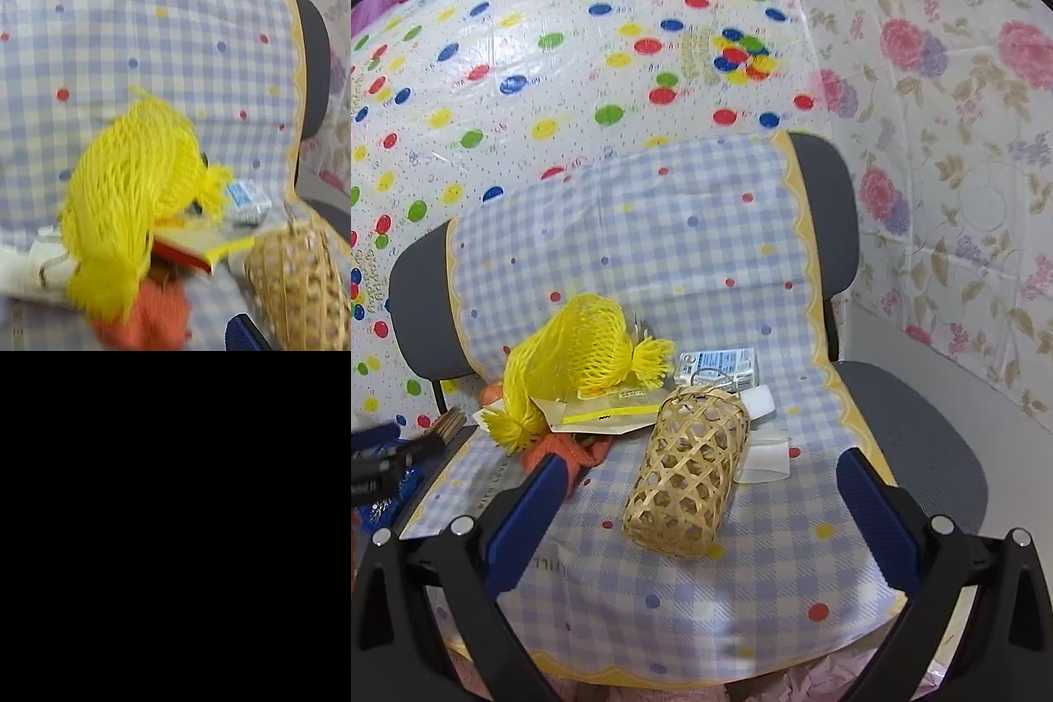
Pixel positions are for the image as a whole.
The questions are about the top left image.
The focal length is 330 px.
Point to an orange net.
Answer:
[149,324]

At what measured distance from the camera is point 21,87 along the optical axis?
309mm

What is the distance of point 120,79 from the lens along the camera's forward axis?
0.366 metres

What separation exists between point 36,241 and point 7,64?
192 mm

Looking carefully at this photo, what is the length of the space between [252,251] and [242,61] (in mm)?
270

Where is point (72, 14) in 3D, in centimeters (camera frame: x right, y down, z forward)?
(-10.0, -17.9, 31.7)

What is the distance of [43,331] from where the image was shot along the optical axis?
240 mm

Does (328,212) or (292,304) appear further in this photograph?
(328,212)

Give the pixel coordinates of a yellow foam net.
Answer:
(133, 197)

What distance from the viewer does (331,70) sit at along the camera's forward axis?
0.678 m

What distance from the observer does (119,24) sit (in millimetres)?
349

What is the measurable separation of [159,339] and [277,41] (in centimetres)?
44.1

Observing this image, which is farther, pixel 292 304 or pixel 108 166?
pixel 292 304

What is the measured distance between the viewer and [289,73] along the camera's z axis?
484mm

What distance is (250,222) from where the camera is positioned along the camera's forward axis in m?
0.429

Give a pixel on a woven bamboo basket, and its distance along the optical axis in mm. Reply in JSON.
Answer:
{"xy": [304, 298], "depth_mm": 244}

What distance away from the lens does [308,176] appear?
79.8 cm

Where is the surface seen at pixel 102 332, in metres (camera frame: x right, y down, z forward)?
(-0.052, 0.117, 0.223)

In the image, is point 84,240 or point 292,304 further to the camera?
point 292,304

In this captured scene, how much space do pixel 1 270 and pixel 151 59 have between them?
286 mm
